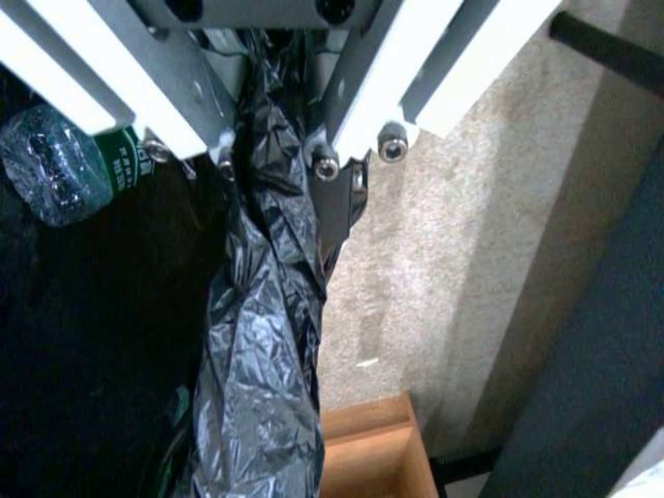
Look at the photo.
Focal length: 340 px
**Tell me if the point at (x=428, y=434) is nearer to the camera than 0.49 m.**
No.

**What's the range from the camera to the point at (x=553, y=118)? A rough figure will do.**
About 0.51 m.

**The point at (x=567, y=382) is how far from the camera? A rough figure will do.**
About 0.45 m.

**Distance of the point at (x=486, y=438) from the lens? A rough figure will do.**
About 1.05 m.

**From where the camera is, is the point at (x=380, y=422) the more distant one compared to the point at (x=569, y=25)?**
Yes.

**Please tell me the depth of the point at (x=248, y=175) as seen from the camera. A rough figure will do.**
About 0.09 m.

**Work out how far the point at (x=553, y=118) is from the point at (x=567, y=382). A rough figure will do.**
About 0.29 m.

